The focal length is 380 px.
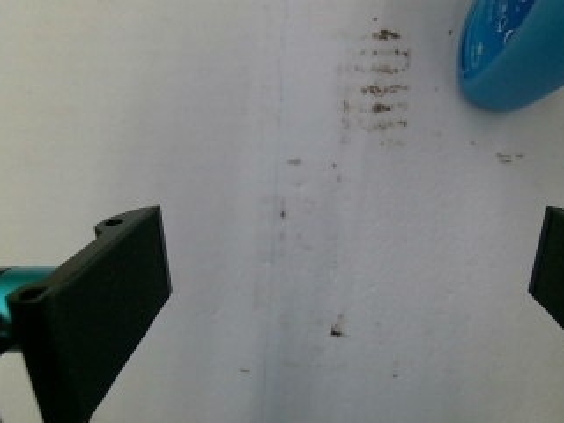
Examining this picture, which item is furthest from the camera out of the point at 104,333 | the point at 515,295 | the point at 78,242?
the point at 78,242

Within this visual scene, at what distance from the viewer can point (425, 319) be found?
0.219 m

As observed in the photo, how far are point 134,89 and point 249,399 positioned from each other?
0.646ft

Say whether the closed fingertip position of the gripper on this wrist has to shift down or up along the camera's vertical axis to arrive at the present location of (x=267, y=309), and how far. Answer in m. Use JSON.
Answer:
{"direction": "down", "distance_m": 0.050}

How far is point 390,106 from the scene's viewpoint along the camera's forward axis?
22.6 cm

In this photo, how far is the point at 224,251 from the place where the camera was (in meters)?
0.230

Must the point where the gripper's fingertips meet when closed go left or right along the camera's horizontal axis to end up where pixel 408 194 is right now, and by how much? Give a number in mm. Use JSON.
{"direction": "right", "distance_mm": 56}

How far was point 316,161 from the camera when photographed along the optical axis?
22.8 cm

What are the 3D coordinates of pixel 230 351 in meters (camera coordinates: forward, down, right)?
(0.228, 0.082, -0.030)

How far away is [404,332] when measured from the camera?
0.722 ft

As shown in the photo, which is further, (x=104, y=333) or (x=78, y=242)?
(x=78, y=242)

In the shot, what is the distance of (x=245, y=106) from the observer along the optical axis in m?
0.233

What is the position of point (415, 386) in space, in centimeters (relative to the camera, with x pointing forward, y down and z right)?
(21.8, 10.3, 7.8)

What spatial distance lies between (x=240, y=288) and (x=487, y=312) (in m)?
0.147

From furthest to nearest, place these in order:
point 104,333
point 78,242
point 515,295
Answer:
point 78,242 → point 515,295 → point 104,333

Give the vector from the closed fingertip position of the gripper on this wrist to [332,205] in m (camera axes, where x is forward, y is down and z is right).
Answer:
(0.114, -0.011, 0.011)

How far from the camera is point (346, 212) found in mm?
225

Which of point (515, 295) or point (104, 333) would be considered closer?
point (104, 333)

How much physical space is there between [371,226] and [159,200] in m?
0.127

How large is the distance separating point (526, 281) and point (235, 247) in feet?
0.573

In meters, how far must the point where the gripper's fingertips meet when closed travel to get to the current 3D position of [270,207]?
0.120

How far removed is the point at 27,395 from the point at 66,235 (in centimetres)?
9.6

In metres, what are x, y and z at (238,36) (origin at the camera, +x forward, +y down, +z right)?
(0.235, -0.107, -0.026)

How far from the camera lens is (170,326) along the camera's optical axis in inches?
9.08

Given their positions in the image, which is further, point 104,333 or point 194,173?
point 194,173

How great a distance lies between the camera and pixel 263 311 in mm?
227

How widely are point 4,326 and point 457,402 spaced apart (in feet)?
0.753
